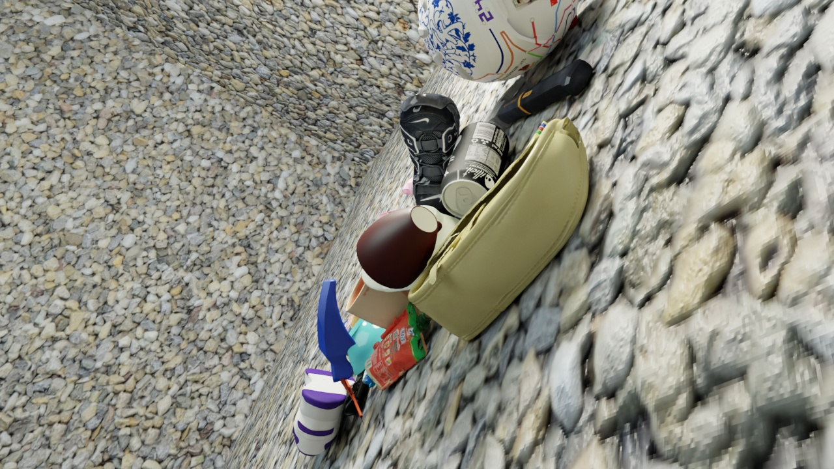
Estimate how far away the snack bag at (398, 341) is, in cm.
82.9
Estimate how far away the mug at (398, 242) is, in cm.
72.3
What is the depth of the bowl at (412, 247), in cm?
83.1
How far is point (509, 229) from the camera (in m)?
0.598
